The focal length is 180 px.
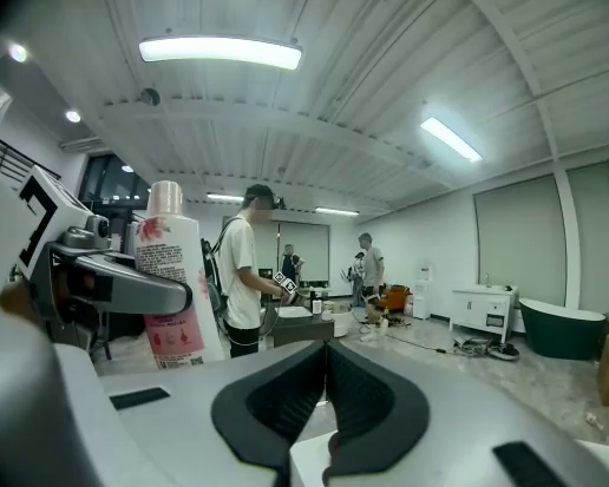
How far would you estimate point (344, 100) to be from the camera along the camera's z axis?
157.6 cm

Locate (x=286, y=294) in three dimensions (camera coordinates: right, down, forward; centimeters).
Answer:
(-11.6, 31.1, 107.5)

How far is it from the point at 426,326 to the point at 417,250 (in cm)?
176.4

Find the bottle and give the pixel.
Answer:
(172,251)

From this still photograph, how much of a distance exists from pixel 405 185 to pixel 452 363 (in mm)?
3326

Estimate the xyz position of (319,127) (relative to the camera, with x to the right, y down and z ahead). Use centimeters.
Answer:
(13.9, -134.6, 188.4)

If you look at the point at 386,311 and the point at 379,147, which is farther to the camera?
the point at 386,311

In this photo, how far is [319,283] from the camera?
17.570 ft

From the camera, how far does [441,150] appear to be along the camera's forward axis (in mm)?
1999

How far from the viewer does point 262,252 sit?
211.93 inches

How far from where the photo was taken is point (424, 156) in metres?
2.250

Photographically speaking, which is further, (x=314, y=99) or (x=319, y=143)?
(x=319, y=143)

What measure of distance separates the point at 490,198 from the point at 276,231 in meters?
5.283

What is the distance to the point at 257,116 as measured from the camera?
67.00 inches

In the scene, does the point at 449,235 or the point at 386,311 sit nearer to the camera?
the point at 449,235

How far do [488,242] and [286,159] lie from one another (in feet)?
12.442

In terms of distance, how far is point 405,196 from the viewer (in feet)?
12.609

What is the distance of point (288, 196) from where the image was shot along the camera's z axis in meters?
4.311
